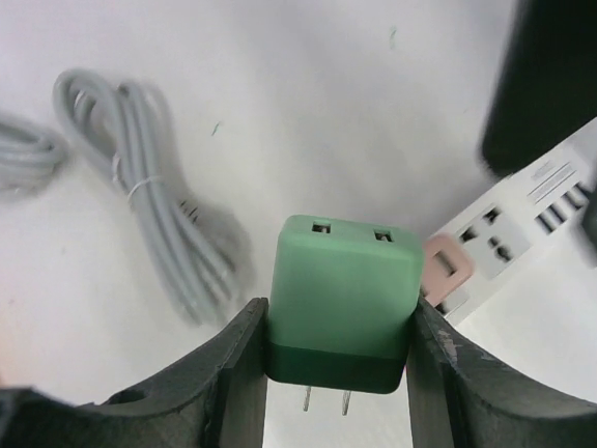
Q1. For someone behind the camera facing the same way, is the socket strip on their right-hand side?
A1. Yes

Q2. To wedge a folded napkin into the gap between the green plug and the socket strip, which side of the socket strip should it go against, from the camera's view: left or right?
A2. Left

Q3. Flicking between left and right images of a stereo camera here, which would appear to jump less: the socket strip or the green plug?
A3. The socket strip

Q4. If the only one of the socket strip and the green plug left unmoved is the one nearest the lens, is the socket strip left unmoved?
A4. No

